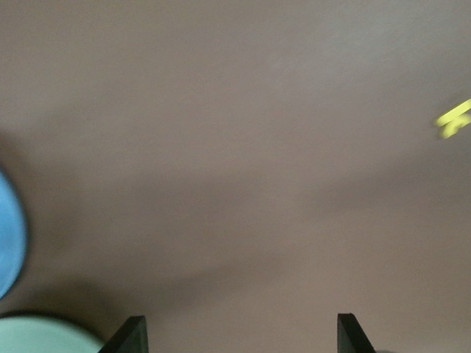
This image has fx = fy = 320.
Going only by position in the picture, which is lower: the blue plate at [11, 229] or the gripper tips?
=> The gripper tips are lower in the picture.
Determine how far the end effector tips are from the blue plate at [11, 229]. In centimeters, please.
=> The distance separating the blue plate at [11, 229] from the fingertips is 28.3 cm.
